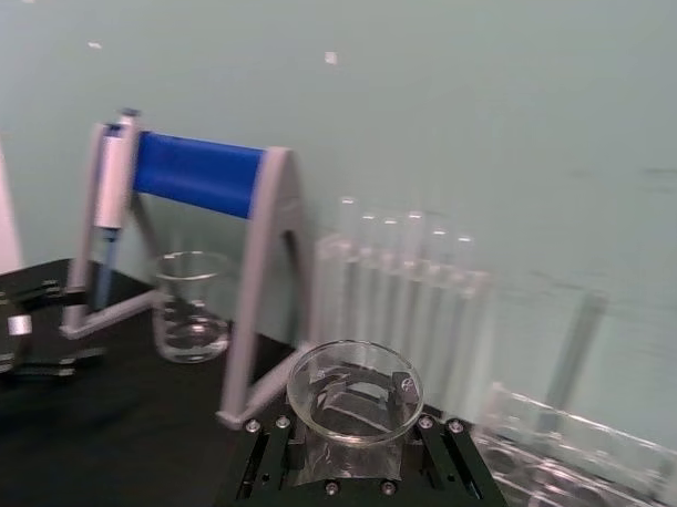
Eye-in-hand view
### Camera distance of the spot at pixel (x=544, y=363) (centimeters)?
41.6 cm.

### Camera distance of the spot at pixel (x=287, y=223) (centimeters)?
43.1 cm.

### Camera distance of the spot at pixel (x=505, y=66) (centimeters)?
36.4 cm.

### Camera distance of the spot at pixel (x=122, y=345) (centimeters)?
55.6 cm.

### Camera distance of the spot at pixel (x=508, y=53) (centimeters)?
36.1 cm.

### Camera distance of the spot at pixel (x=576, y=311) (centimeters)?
38.8 cm.

